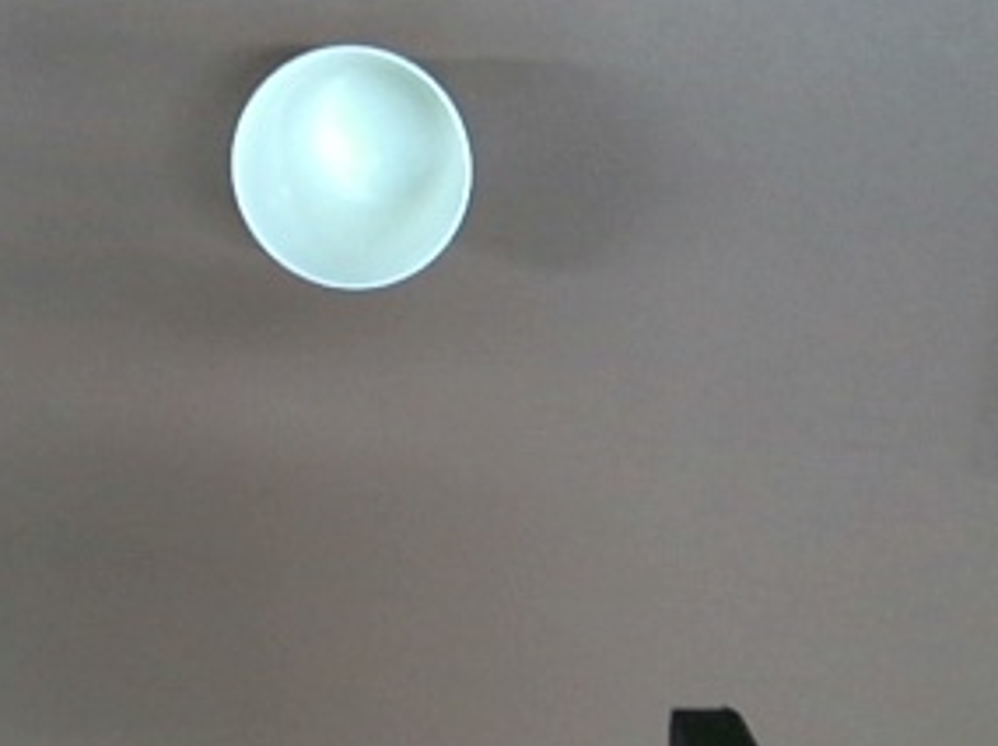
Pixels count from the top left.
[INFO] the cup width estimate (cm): 8
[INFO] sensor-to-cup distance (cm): 49
